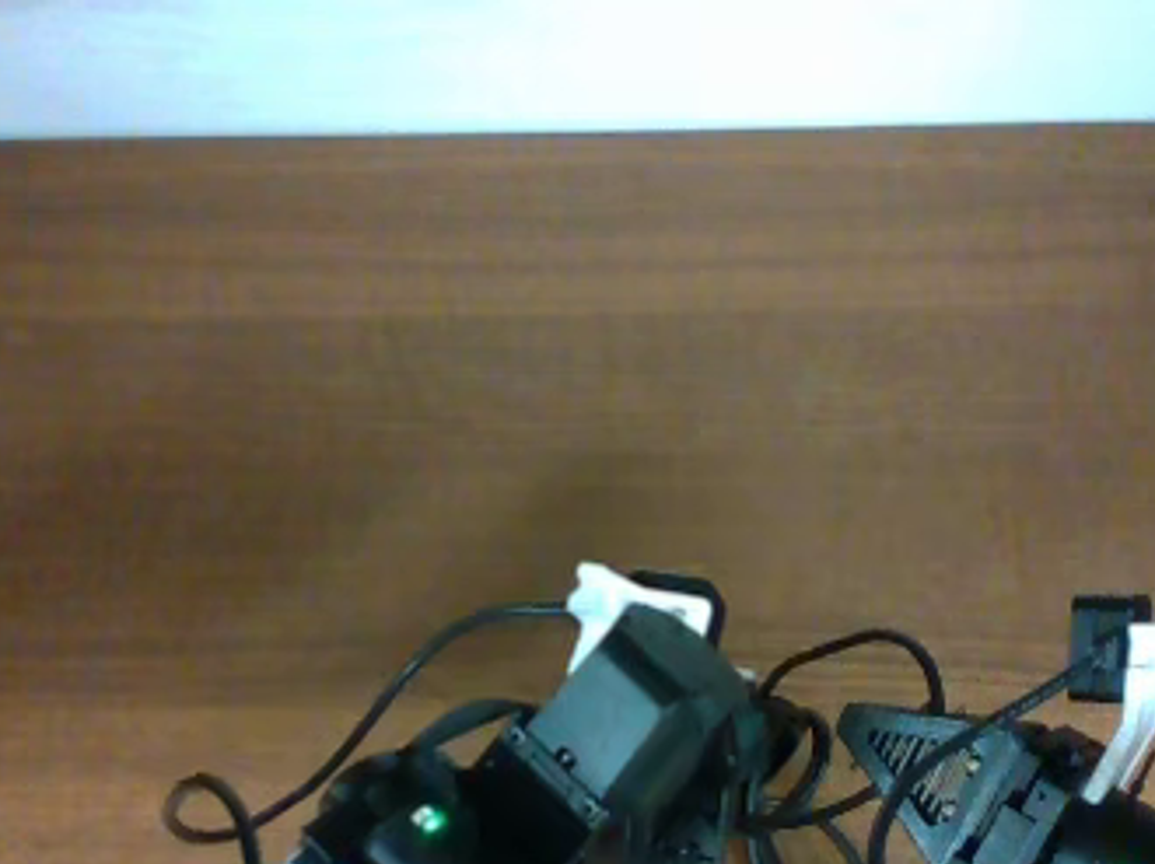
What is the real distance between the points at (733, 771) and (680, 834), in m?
0.036
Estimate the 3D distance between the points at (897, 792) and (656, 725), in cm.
15.2
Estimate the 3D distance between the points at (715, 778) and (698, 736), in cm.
10.5
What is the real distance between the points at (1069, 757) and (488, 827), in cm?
24.0
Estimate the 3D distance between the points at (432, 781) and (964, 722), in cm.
22.5
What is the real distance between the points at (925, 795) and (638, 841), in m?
0.123
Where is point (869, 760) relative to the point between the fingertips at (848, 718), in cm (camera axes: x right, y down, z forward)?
0.7, 1.7, -1.0
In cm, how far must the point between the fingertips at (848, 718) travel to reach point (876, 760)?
2.3
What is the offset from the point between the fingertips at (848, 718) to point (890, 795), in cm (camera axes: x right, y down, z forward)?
1.4, 3.0, -1.7
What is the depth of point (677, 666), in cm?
55.3
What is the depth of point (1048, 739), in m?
0.625
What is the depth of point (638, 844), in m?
0.636
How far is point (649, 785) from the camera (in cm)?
57.2
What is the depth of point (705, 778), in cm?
67.0
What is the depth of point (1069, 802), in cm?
58.5
